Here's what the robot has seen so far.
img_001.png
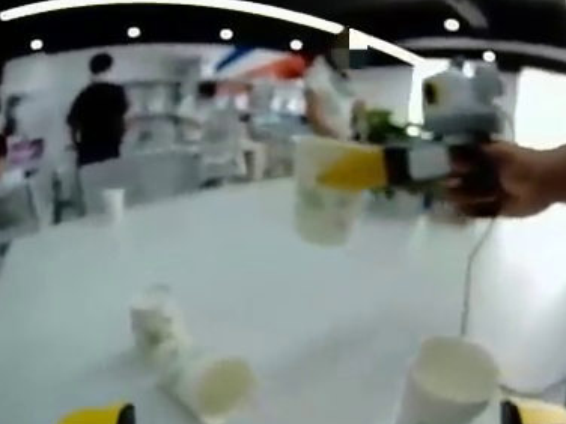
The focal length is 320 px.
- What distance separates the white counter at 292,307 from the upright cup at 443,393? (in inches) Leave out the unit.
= 11.2
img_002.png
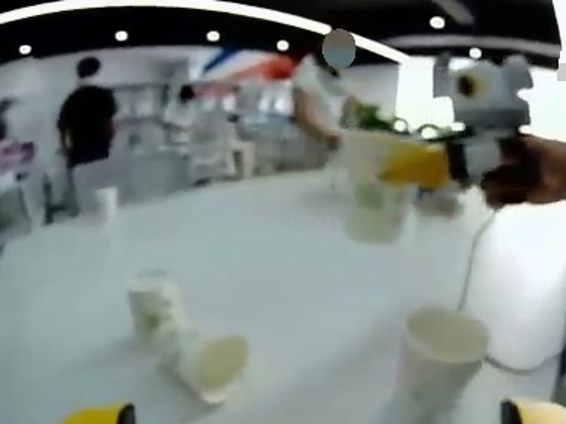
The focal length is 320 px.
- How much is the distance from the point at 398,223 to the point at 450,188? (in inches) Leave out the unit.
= 29.0
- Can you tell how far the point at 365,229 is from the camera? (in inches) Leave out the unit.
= 9.6
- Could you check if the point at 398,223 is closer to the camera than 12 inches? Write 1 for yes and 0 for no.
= 1
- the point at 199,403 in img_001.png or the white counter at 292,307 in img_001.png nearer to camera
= point at 199,403 in img_001.png
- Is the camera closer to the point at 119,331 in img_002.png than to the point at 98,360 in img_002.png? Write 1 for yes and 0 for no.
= 0
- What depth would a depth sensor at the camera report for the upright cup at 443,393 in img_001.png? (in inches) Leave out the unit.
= 6.7
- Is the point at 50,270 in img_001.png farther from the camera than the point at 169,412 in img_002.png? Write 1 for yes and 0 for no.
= 1
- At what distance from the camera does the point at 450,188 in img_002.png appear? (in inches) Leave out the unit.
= 33.7
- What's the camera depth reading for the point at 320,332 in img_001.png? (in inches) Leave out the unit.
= 15.0
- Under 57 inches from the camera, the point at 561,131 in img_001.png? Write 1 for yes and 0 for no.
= 0
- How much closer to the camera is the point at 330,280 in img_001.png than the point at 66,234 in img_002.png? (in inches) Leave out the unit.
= 9.7
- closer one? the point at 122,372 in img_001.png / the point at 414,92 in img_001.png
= point at 122,372 in img_001.png
